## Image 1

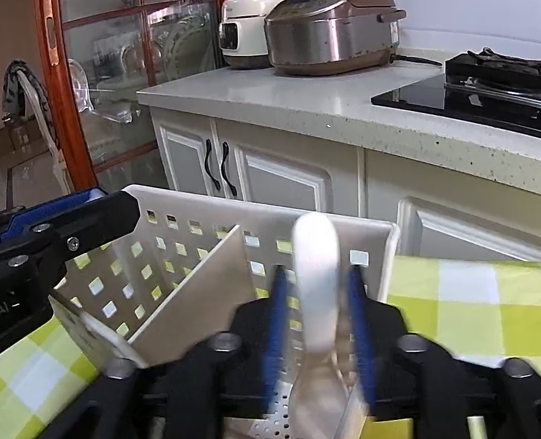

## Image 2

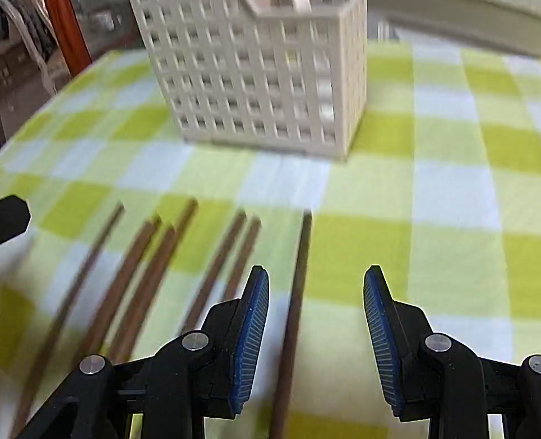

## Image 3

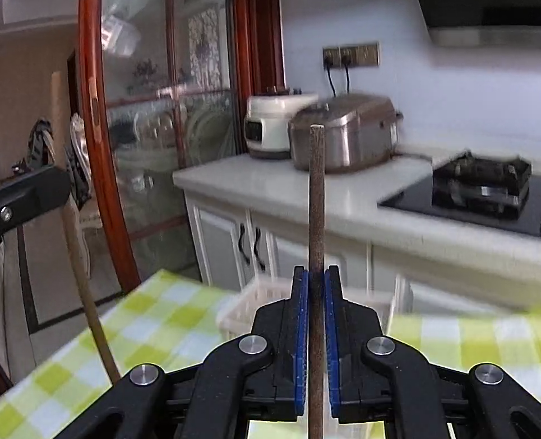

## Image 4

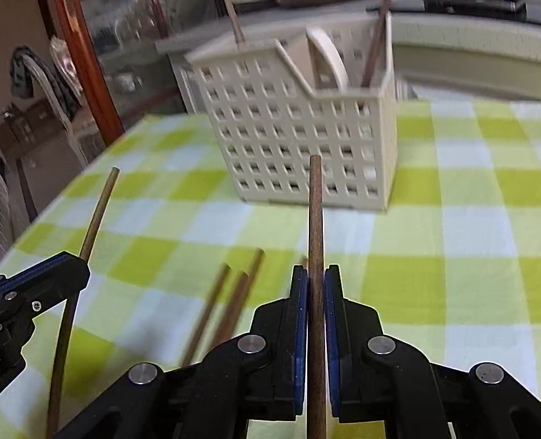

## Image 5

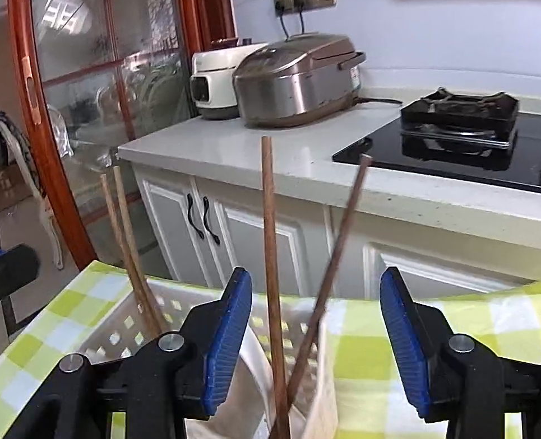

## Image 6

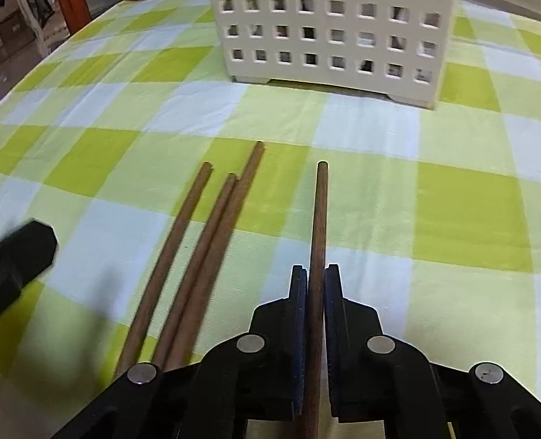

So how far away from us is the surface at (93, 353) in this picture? 12.8 centimeters
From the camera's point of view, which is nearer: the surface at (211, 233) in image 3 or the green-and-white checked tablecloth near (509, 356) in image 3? the green-and-white checked tablecloth near (509, 356) in image 3
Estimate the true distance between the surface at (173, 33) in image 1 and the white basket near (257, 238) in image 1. 123.9 centimeters
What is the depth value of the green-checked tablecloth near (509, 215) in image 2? 17.6 centimeters
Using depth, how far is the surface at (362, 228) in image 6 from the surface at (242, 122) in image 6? 10.0 centimeters
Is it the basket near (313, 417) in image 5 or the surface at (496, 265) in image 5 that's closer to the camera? the basket near (313, 417) in image 5
